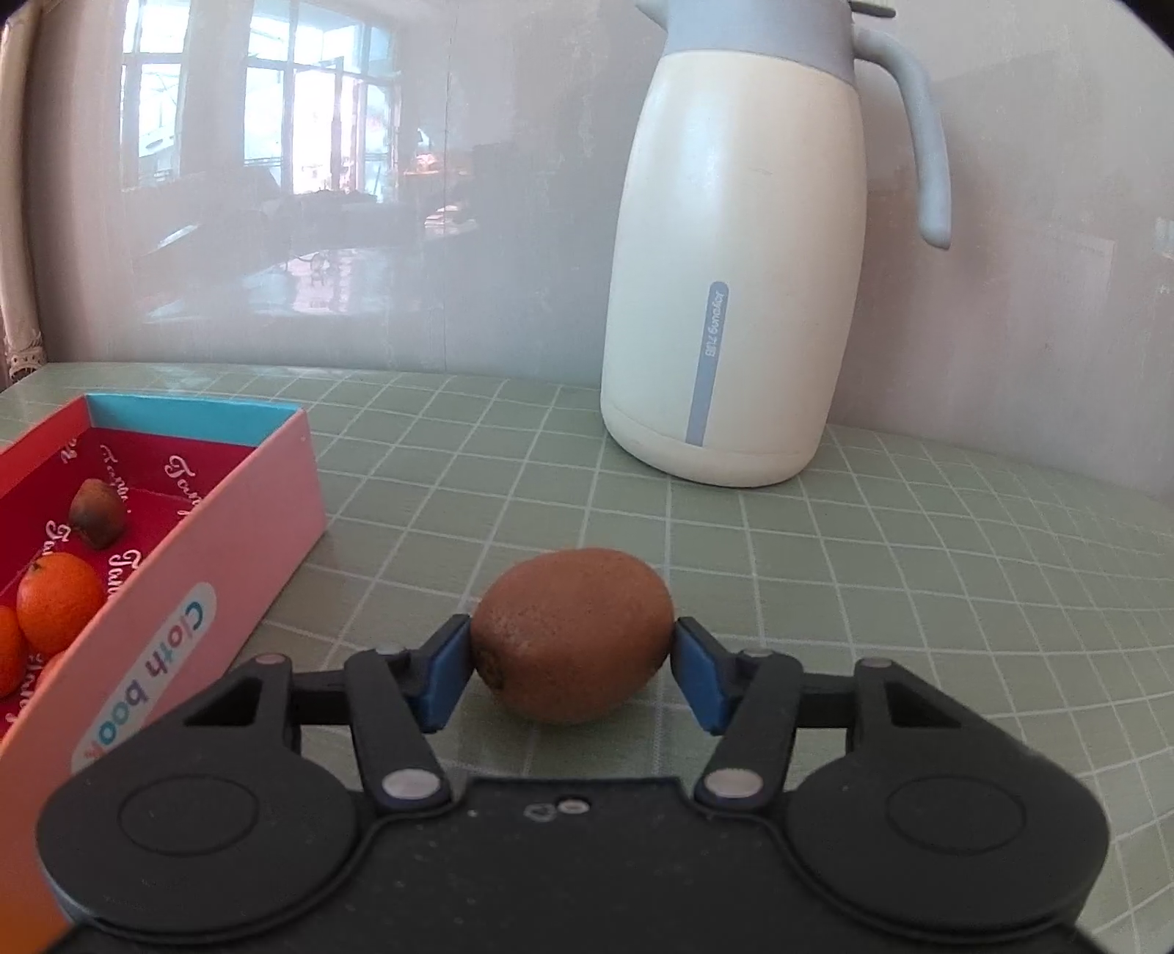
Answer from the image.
Input: In comparison to the white thermos jug, how is the red box located at column 185, row 574 placed relative to the camera: closer or farther?
Output: closer
Input: Looking at the large brown kiwi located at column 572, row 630, would the white thermos jug have to come closer to the camera or go farther from it to end up there?
Output: closer
Input: Which vertical direction in the frame gets the white thermos jug over to the red box located at column 185, row 574?
Output: down
Input: Taking the large brown kiwi as the fixed target, in which direction, right or left, must the red box located at column 185, row 574 travel within the frame?
Output: right
Input: Should the large brown kiwi go down or up in the frame in order to reach the white thermos jug?
Output: up
Input: in this photo, which way does the red box located at column 185, row 574 have to slide to end up at the white thermos jug: right or left?
Output: right
Input: Is the large brown kiwi thinner than 60 millimeters across?
Output: yes
